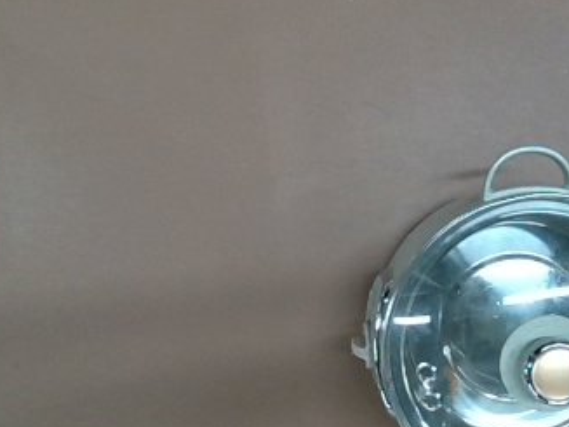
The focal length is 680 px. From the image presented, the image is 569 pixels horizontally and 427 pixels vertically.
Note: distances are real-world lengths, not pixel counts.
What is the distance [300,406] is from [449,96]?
1.062ft

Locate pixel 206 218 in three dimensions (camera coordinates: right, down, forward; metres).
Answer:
(-0.071, 0.005, 0.648)

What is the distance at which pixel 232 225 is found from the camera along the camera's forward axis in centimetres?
64.4

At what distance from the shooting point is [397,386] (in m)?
0.513

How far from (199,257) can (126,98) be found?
16.2 centimetres

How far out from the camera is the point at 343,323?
0.631m

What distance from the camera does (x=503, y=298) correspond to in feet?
1.911

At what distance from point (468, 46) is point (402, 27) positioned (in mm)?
63

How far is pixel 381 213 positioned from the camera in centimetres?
62.4

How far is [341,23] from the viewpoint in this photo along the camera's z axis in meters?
0.625

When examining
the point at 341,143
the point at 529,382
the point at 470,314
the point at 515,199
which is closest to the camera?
the point at 529,382

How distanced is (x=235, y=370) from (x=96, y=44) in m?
0.331

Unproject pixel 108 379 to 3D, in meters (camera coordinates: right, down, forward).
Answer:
(-0.167, 0.159, 0.665)

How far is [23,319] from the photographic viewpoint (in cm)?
67.6

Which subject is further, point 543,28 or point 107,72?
point 107,72

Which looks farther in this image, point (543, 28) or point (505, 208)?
point (543, 28)

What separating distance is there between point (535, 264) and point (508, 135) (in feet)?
0.400

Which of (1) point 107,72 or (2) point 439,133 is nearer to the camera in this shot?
(2) point 439,133

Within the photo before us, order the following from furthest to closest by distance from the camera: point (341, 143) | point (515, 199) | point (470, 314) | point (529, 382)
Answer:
point (341, 143) > point (470, 314) > point (515, 199) > point (529, 382)

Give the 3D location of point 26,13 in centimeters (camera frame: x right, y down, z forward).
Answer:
(-23.7, -18.6, 66.8)

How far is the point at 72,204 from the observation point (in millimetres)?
666

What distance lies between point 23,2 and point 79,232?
8.64 inches

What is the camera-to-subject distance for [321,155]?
2.070 ft
